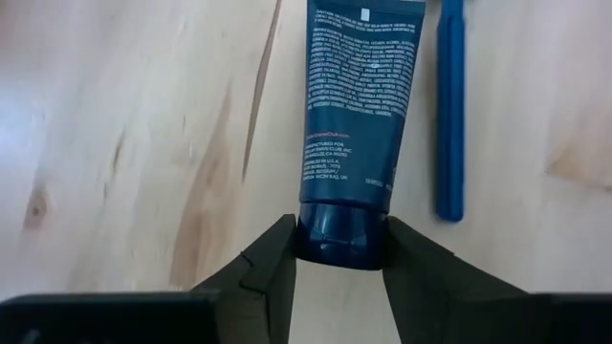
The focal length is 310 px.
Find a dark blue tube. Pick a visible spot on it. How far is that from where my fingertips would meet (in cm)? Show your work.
Where the fingertips would meet: pixel (337, 229), depth ≈ 11.0 cm
Dark blue tube: pixel (356, 124), depth ≈ 9.6 cm
Forward = object depth - fingertip depth = 9.6 - 11.0 = -1.4 cm
Right of the fingertips ≈ 0.5 cm
Down from the fingertips ≈ -3.5 cm
Total distance = √(forward² + right² + down²) = √((-1.4)² + 0.5² + (-3.5)²) = 3.8 cm
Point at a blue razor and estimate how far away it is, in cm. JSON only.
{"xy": [449, 109], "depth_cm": 13.4}
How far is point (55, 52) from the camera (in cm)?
14.4
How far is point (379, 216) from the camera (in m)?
0.10
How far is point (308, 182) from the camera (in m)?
0.10
